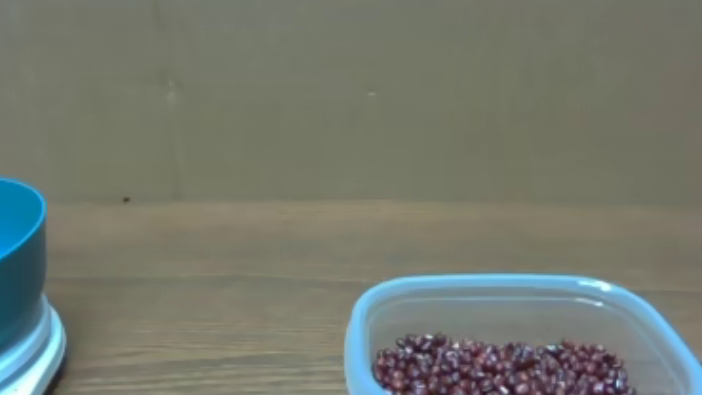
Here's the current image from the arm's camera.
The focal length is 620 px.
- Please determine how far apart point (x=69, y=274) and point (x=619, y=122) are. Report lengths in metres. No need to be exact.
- That's roughly 0.51 m.
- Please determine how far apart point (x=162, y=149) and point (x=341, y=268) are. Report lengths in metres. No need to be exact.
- That's roughly 0.24 m.
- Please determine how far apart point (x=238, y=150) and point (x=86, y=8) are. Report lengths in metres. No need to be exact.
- That's roughly 0.19 m.
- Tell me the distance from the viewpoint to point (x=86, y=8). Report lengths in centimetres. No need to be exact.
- Around 56 cm.
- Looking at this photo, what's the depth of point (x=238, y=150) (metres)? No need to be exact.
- Looks like 0.62 m.
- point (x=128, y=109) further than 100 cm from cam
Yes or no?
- no
